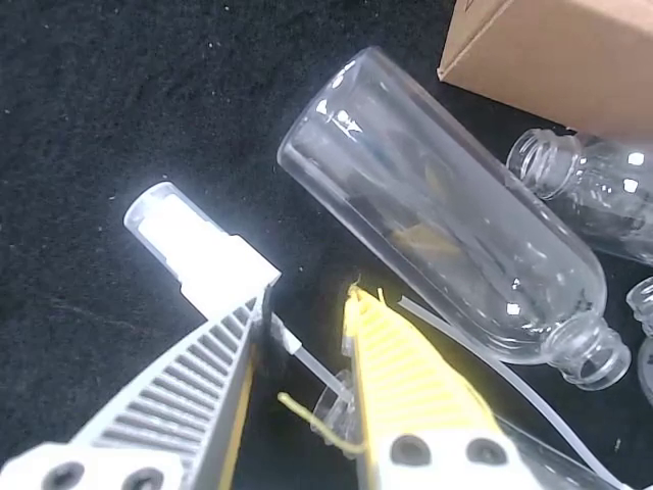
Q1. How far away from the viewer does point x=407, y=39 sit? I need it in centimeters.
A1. 16.6 cm

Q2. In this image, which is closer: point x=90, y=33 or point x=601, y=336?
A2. point x=601, y=336

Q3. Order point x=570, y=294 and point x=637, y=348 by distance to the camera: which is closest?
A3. point x=570, y=294

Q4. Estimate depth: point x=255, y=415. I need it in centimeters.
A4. 13.7 cm

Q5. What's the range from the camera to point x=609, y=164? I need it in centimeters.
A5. 13.8 cm

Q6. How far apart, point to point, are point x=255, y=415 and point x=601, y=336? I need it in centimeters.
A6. 9.7 cm

